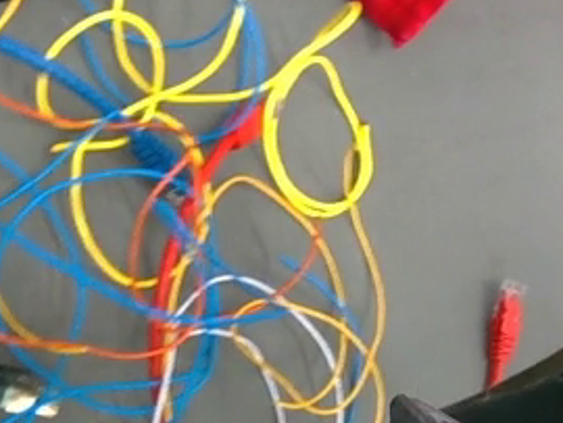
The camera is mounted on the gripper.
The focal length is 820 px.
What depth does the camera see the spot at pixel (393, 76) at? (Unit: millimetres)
Around 454 mm.

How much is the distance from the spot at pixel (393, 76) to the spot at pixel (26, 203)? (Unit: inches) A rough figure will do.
Around 9 in.

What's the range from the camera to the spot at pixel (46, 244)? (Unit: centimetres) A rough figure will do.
Around 31 cm.

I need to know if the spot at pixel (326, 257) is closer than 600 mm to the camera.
Yes.

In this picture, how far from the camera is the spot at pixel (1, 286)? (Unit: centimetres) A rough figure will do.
Around 29 cm.

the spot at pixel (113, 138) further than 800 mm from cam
No.

